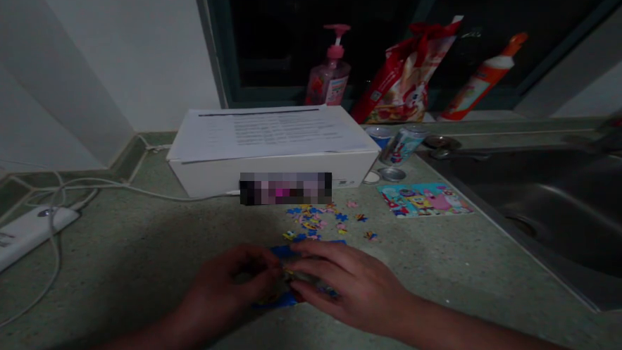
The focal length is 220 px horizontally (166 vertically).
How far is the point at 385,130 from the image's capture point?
1.534ft

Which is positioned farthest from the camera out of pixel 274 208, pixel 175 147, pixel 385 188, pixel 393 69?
pixel 393 69

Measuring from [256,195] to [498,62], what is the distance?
0.667 m

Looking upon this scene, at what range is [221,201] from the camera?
1.298ft

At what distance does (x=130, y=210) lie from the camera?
35.5 cm

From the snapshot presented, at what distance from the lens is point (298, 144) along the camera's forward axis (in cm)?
37.7

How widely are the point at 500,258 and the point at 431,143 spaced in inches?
16.06

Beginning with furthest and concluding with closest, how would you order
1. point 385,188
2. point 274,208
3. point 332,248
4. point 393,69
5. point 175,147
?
1. point 393,69
2. point 385,188
3. point 274,208
4. point 175,147
5. point 332,248

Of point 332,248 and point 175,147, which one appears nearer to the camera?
point 332,248

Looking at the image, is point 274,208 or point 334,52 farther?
point 334,52

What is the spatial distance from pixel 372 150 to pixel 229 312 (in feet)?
1.127

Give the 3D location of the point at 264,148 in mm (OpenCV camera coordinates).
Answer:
(-79, -58, 358)

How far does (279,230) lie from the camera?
35.7cm

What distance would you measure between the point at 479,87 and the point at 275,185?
1.960ft

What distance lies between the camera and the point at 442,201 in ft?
1.530

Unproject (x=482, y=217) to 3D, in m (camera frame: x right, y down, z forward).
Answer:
(0.308, 0.106, 0.445)

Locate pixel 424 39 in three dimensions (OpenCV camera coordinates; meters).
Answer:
(0.224, -0.359, 0.506)

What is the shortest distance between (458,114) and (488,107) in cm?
22.1

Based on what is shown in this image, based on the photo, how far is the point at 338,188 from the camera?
1.485ft

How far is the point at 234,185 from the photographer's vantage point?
15.20 inches

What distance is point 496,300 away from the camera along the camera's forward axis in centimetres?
31.5

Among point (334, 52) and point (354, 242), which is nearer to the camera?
point (354, 242)

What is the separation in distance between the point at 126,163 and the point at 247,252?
0.395m
